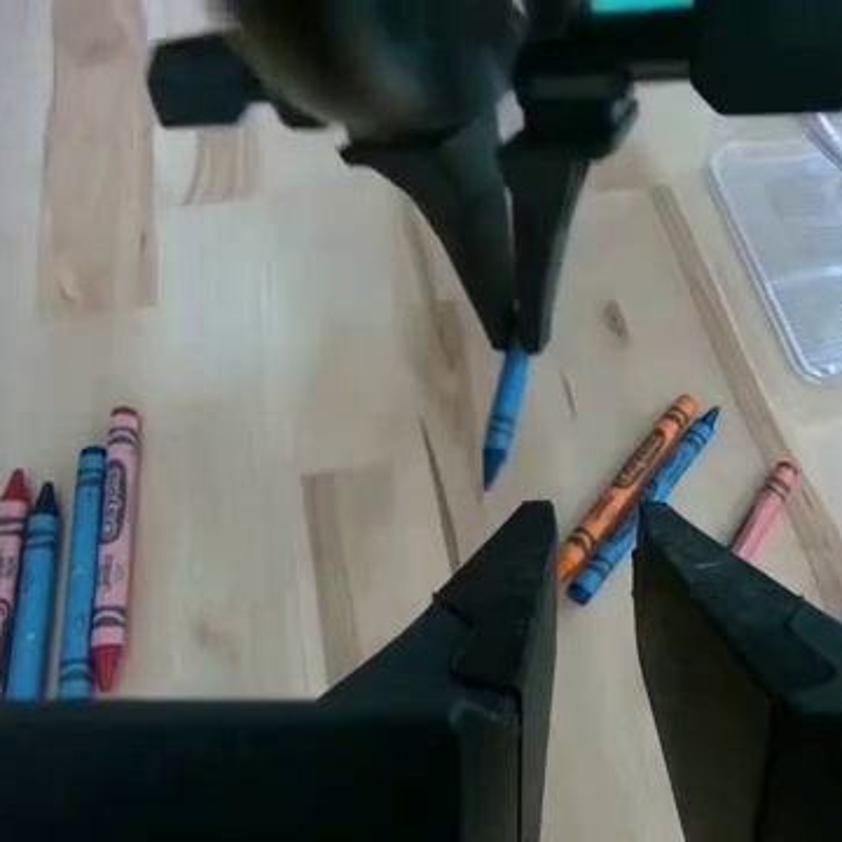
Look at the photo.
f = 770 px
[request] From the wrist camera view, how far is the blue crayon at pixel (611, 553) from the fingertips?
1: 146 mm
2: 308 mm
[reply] 1
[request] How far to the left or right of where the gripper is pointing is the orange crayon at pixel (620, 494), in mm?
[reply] Right by 19 mm
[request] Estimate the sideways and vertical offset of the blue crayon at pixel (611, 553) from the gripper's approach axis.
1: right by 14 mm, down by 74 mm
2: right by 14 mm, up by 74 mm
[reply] 1
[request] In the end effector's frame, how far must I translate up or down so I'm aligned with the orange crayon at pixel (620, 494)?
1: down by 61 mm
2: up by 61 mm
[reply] 1
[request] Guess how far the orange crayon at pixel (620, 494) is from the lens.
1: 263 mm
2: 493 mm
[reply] 1
